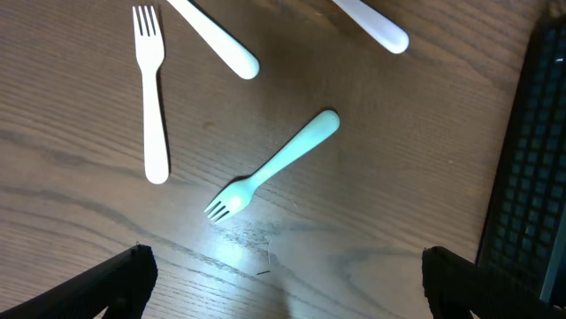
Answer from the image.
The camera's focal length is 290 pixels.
The off-center distance of the white plastic fork near (233, 199) from the gripper centerline is 4.9 centimetres to the left.
Judging by the wrist camera, the tool tip reaches alignment with the white handle near (242, 62) by moving up.
The camera sees the white plastic fork near (233, 199) at a depth of 27.3 centimetres.
In this image, the white handle near (242, 62) sits on the gripper's left.
Measured along the approach axis, the fingertips are short of the white handle near (242, 62) by 21.1 centimetres.
